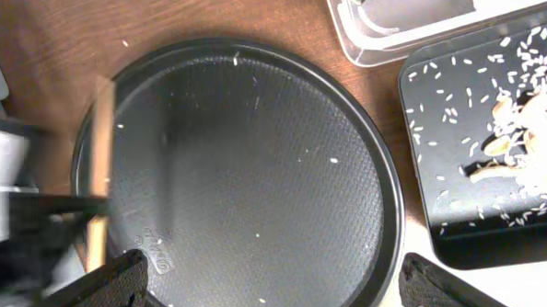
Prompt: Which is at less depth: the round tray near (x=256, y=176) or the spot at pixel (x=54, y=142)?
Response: The round tray near (x=256, y=176).

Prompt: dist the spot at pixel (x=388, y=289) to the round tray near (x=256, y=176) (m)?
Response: 0.170 m.

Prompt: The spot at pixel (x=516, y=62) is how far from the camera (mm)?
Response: 243 mm.

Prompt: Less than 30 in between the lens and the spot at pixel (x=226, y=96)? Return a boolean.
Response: True

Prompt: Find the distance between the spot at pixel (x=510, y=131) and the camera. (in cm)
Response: 25.3 cm.

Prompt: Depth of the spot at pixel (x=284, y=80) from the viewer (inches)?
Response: 11.2 in.

